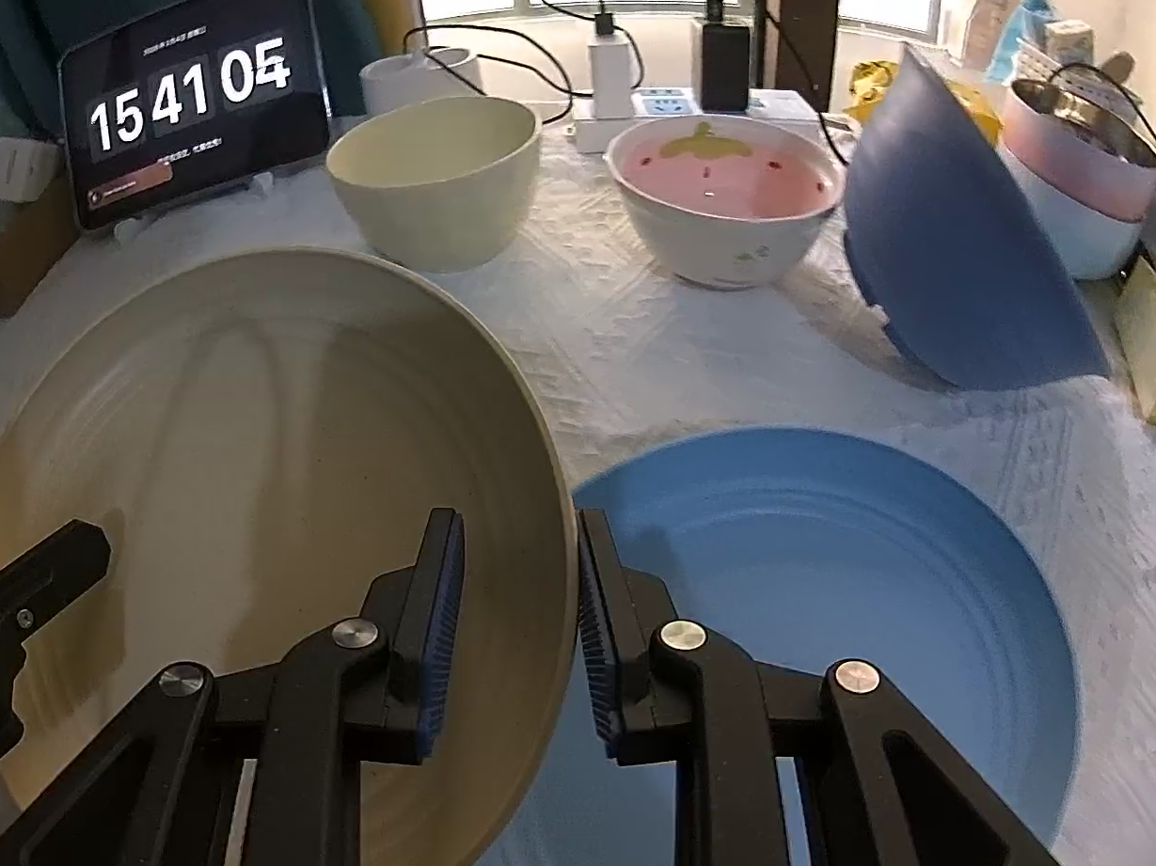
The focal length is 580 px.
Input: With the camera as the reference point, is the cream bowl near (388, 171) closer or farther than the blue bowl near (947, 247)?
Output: Farther.
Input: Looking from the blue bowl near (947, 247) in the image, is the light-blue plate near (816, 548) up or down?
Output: Down.
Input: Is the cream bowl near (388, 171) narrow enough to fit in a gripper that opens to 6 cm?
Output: Nope.
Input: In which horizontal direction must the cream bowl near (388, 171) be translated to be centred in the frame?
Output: Right.
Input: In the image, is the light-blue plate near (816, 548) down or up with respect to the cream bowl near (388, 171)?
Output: Down.
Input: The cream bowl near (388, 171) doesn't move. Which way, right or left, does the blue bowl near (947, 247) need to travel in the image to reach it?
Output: Left.
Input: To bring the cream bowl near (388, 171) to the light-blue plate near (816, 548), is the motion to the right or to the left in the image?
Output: Right.
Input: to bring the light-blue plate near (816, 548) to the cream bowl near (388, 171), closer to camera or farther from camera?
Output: Farther.
